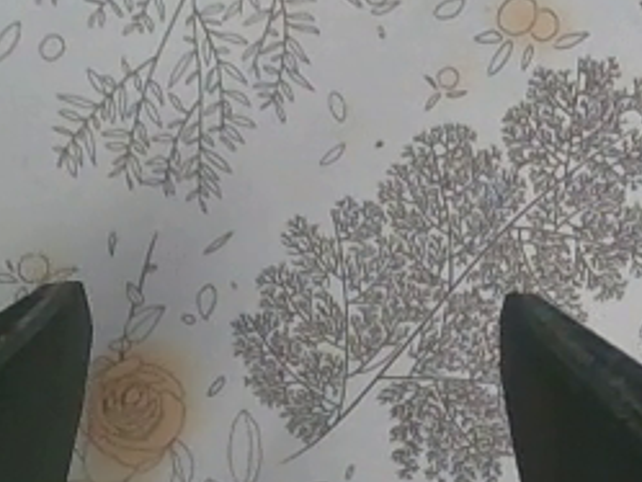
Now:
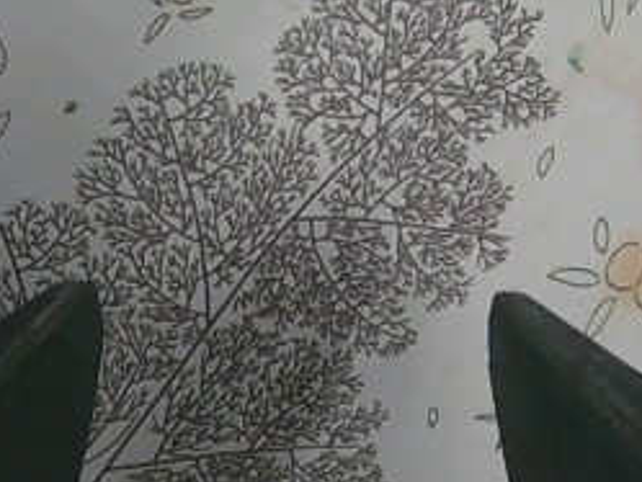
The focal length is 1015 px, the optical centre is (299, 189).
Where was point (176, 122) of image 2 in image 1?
[440, 158]
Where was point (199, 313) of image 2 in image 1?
[445, 281]
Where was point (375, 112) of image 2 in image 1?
[564, 163]
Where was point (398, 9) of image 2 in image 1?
[581, 99]
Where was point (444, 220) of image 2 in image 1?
[608, 239]
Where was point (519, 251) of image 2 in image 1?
out of view
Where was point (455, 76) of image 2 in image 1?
[617, 144]
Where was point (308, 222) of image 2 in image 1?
[517, 230]
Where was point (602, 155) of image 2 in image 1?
out of view
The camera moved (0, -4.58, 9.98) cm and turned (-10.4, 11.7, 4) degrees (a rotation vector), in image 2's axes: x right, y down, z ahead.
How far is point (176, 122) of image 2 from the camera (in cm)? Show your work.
Match in image 1: (440, 158)
Lens distortion: small
Without the rotation = (440, 158) rotated by (10.4, -11.7, -4) degrees = (223, -32)
Disparity in y = -32 - 122 = -154 px
Pixels from centre = -32 - 189 = -221 px
Depth = (focal length * move down - pixels from centre * move ahead) / disparity = (1015 * (-4.58) - (-221) * 9.98) / (-154) = (-4648.7 - (-2205.58)) / (-154) = -2443.12 / (-154) = 15.9 cm
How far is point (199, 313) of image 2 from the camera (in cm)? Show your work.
Match in image 1: (445, 281)
Lens distortion: small
Without the rotation = (445, 281) rotated by (10.4, -11.7, -4) degrees = (236, 93)
Disparity in y = 93 - 313 = -220 px
Pixels from centre = 93 - 189 = -96 px
Depth = (focal length * move down - pixels from centre * move ahead) / disparity = (1015 * (-4.58) - (-96) * 9.98) / (-220) = (-4648.7 - (-958.08)) / (-220) = -3690.62 / (-220) = 16.8 cm
